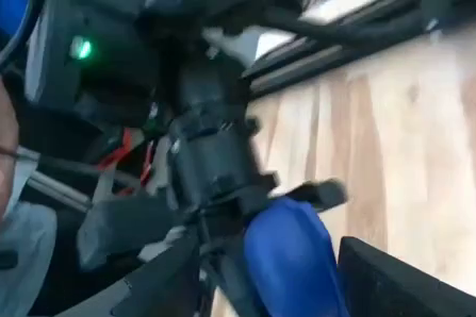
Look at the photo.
Question: Tell me the gap between the fingertips and the blue cup at [293, 270]. (Unit: inches)
Answer: 0.3 in.

